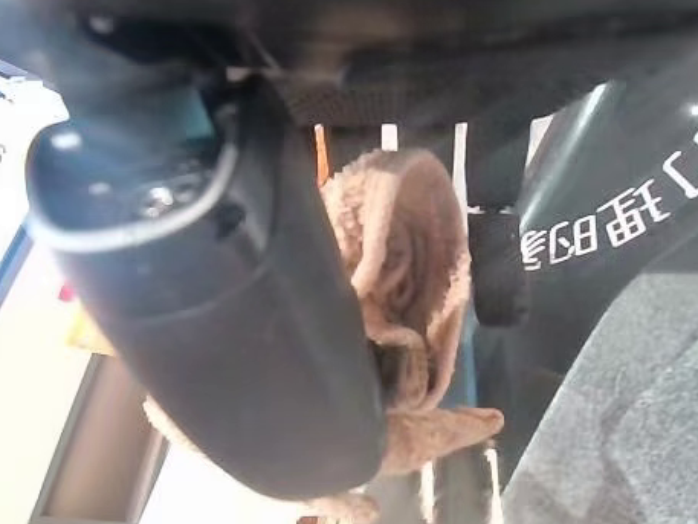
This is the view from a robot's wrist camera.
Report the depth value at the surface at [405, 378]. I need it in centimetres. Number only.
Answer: 9.1
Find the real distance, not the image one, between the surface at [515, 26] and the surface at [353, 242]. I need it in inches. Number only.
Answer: 2.1
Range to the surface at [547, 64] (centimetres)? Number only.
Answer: 5.9
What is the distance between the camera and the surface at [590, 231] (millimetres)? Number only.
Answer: 223
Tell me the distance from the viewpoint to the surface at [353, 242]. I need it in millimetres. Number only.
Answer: 96
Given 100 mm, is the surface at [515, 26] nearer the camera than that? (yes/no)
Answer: yes
